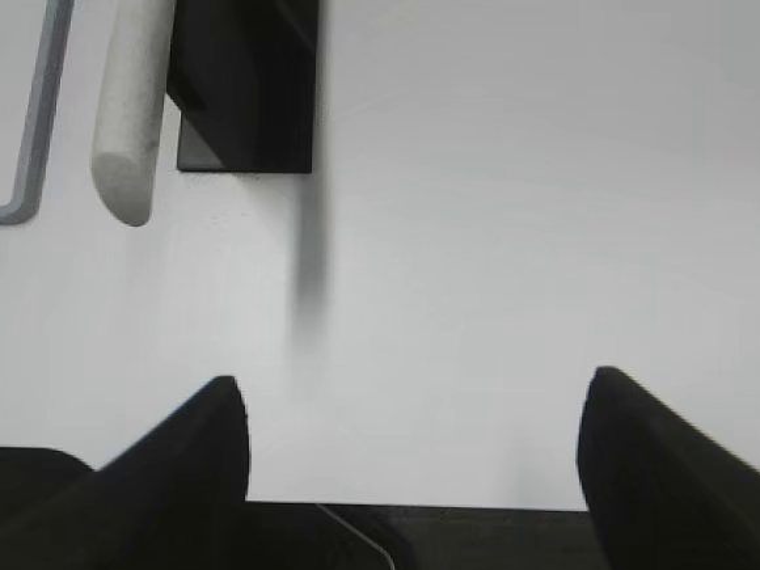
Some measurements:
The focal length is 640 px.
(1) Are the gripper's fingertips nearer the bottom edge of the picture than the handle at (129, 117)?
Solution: yes
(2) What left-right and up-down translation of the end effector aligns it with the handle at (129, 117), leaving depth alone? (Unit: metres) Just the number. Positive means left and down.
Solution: 0.10, -0.03
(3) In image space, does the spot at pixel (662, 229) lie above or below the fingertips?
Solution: above
